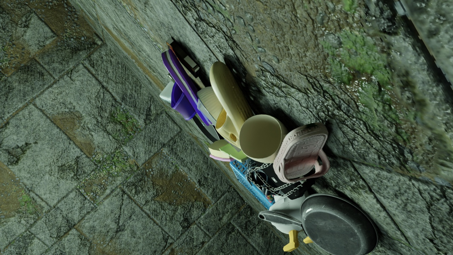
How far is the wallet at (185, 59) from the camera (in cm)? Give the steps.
Opposite edges: (167, 39), (198, 73)
Physical size across the view ≈ 13.3 cm
Size in pixels = √((198 − 167)² + (73 − 39)²) = 46 px
Focal length ≈ 320 px
Distance from the camera = focal length × physical size / size in pixels = 320 × 13.3 / 46 = 92.5 cm
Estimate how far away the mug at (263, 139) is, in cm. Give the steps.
Opposite edges: (271, 116), (250, 158)
Physical size across the view ≈ 10.1 cm
Size in pixels = √((271 − 250)² + (158 − 116)²) = 47 px
Distance from the camera = focal length × physical size / size in pixels = 320 × 10.1 / 47 = 68.8 cm
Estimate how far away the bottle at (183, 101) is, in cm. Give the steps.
Opposite edges: (170, 84), (193, 117)
Physical size across the view ≈ 14.0 cm
Size in pixels = √((193 − 170)² + (117 − 84)²) = 40 px
Distance from the camera = focal length × physical size / size in pixels = 320 × 14.0 / 40 = 112.0 cm
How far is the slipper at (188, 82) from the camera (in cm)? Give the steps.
Opposite edges: (164, 52), (212, 124)
Physical size across the view ≈ 26.0 cm
Size in pixels = √((212 − 164)² + (124 − 52)²) = 87 px
Distance from the camera = focal length × physical size / size in pixels = 320 × 26.0 / 87 = 95.6 cm
